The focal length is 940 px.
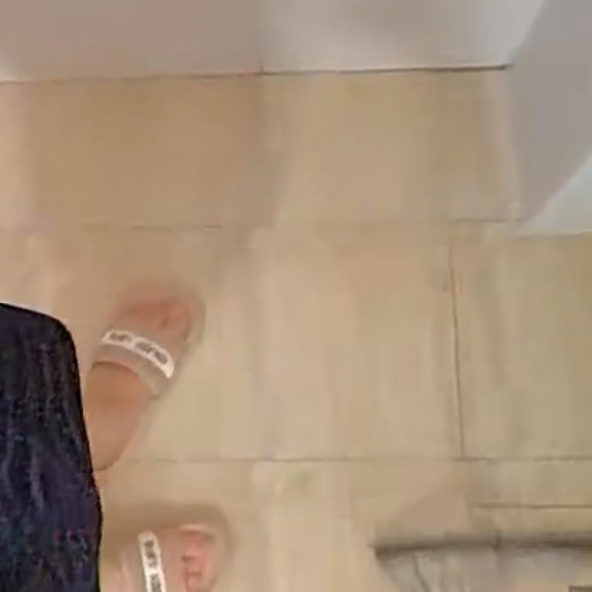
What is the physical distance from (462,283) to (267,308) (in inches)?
10.02

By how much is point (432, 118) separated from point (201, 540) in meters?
0.61

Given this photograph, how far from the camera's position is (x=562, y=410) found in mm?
1201

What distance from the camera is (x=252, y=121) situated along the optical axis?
1.25 meters

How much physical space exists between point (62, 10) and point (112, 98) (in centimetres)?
20.4

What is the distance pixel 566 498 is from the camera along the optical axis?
1191 millimetres

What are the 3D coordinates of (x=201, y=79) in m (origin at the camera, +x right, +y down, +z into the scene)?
(-0.128, -0.296, 1.260)

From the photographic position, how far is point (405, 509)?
3.705 ft

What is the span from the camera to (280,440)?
3.935ft

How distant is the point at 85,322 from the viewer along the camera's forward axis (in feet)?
3.94

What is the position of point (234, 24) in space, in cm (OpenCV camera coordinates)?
(-7.4, -33.1, 112.2)

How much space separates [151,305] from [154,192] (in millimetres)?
163

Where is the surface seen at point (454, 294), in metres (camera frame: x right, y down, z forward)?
(0.205, -0.003, 1.234)

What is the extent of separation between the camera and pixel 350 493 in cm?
117.3

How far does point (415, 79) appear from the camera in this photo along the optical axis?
4.090ft

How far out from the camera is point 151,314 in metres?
1.18

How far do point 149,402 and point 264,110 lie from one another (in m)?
0.41

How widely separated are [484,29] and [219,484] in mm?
643
